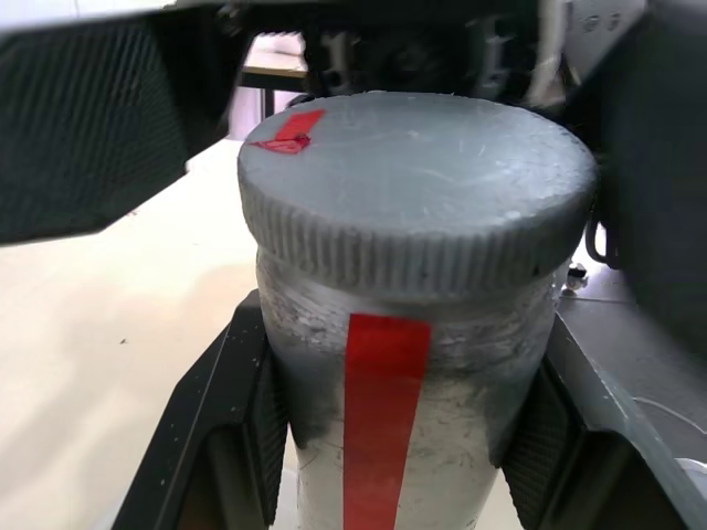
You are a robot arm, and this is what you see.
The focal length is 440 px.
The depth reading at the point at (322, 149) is 6.1 cm.
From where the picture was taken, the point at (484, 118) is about 6.8 cm away.
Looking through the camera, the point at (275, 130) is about 6.5 cm away.
